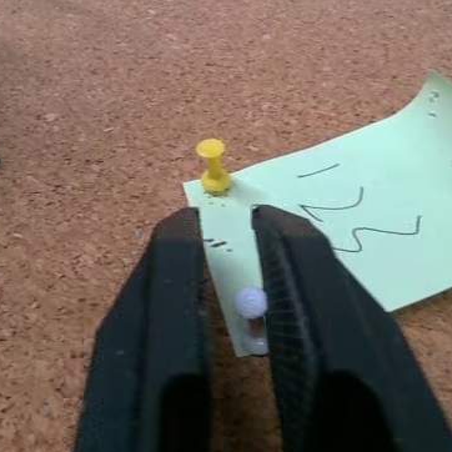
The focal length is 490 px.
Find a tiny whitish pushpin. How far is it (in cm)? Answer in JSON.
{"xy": [249, 307], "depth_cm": 8.8}
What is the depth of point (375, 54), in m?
0.167
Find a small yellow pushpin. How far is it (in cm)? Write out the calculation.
Location: (211, 164)
Opposite edges: (210, 138), (217, 195)
Size in the image = sqrt((217 - 210)^2 + (195 - 138)^2) = 57 px
Actual size: about 1.5 cm
Depth = focal length * actual size / size in the image = 490 * 1.5 / 57 = 12.9 cm
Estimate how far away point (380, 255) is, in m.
0.106
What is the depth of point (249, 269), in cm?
10.7
